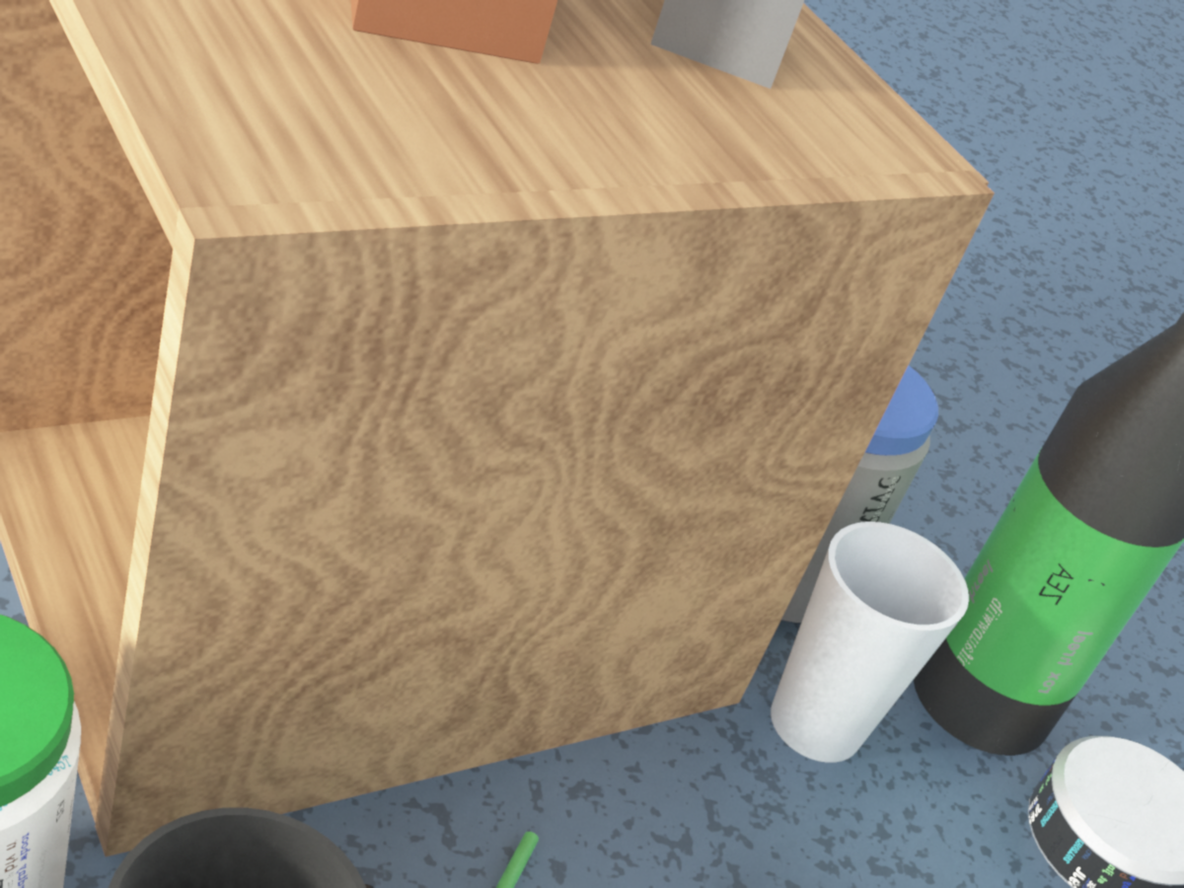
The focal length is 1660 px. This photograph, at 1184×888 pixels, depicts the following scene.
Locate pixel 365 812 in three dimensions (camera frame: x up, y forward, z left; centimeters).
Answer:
(-15.6, 70.6, 9.6)

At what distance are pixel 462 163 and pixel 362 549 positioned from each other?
14.7 centimetres

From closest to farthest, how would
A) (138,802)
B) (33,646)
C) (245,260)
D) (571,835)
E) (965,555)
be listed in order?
(245,260)
(33,646)
(138,802)
(571,835)
(965,555)

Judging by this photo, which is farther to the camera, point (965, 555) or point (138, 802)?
point (965, 555)

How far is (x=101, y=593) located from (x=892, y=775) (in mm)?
381

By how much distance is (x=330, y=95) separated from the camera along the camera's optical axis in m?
0.551

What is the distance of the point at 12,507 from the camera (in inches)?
29.95

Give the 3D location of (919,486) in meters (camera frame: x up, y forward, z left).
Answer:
(-0.025, 0.986, -0.194)

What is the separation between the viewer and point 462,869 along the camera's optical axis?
0.698 m

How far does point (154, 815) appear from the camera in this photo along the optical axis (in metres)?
0.653

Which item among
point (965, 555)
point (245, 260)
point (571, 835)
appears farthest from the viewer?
point (965, 555)

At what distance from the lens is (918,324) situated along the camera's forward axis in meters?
0.663

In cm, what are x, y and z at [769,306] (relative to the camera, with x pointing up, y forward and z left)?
(5.1, 61.2, -6.5)

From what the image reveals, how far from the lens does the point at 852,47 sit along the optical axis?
4.709ft

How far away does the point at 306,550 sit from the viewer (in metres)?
0.586

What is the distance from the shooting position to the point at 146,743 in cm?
61.9

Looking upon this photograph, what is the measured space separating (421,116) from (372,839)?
0.311m

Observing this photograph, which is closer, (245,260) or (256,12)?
(245,260)

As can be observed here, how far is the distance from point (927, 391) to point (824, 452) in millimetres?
143

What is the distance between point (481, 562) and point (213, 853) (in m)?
0.147

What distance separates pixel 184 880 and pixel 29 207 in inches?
12.19

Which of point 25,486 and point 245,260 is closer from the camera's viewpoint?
point 245,260

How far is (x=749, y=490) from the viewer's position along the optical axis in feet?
2.262
